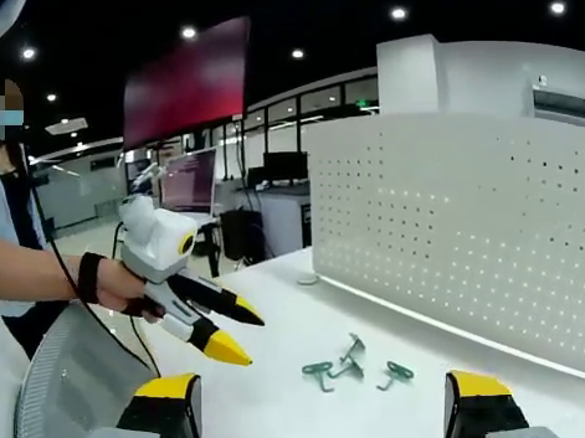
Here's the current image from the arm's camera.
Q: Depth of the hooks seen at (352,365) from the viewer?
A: It's roughly 32.8 cm from the lens.
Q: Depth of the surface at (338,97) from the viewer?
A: It's roughly 394.9 cm from the lens.
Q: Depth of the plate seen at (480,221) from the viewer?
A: It's roughly 32.1 cm from the lens.
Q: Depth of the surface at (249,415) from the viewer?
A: It's roughly 25.4 cm from the lens.
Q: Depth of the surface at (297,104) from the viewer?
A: It's roughly 466.0 cm from the lens.
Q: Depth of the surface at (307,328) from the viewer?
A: It's roughly 43.8 cm from the lens.
